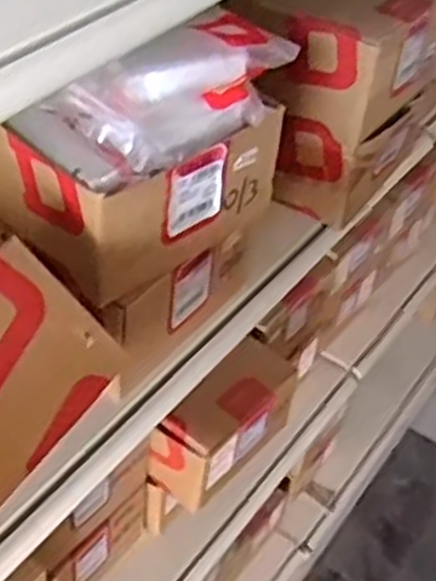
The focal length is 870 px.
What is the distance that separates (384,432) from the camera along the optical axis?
5.989ft

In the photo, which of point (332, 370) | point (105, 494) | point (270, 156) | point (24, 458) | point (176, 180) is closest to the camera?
point (24, 458)

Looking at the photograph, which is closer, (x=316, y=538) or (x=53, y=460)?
(x=53, y=460)

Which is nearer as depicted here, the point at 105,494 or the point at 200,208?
the point at 200,208

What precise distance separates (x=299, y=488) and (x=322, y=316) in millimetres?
501

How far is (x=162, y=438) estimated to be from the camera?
2.900 ft

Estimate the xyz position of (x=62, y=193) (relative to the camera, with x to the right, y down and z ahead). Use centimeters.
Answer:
(-9.4, -5.9, 52.3)

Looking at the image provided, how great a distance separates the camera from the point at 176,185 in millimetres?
542

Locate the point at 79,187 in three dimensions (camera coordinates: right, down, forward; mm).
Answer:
(-81, -61, 506)

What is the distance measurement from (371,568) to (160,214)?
1361 mm

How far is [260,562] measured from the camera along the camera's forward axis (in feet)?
5.133

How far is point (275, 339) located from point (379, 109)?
0.388 meters

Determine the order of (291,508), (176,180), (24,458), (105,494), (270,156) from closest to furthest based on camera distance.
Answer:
(24,458)
(176,180)
(270,156)
(105,494)
(291,508)

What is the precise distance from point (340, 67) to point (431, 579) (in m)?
1.326

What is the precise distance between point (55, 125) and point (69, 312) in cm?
13.0

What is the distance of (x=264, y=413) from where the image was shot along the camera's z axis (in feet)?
3.049

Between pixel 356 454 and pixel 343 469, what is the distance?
0.147ft

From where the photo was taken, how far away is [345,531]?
1750 millimetres

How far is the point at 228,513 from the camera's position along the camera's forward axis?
120.7cm

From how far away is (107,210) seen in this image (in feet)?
1.665

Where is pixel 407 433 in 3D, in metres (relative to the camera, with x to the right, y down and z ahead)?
(0.405, 0.304, 1.923)

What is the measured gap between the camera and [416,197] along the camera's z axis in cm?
129.5

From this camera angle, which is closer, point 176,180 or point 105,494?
point 176,180
